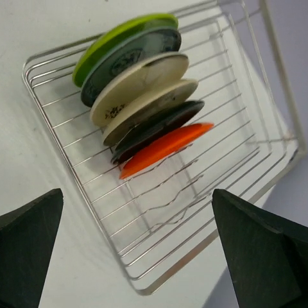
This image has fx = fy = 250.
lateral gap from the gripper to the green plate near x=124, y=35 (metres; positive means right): -0.012
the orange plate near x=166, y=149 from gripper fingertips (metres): 0.145
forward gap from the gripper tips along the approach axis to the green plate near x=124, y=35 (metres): 0.181
